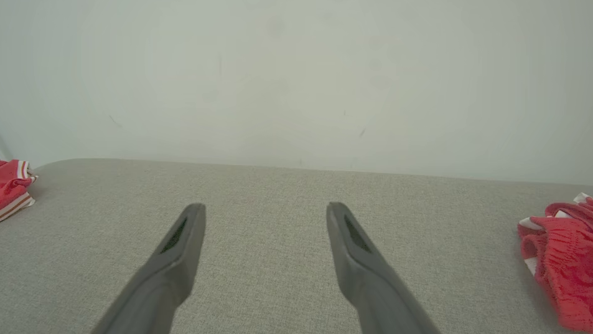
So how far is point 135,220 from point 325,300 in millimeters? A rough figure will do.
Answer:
I'd say 237 mm.
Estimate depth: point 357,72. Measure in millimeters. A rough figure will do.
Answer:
Estimated at 506 mm.
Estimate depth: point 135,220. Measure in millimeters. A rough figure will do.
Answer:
Estimated at 340 mm.
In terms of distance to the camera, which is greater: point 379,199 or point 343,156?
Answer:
Farther: point 343,156
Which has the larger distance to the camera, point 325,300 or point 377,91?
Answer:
Point 377,91.
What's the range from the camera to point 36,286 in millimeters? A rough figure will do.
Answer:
Looks like 263 mm.
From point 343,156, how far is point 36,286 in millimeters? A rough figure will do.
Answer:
Somewhere around 481 mm.
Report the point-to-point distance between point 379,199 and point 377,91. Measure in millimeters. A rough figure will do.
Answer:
Roughly 225 mm in a straight line.
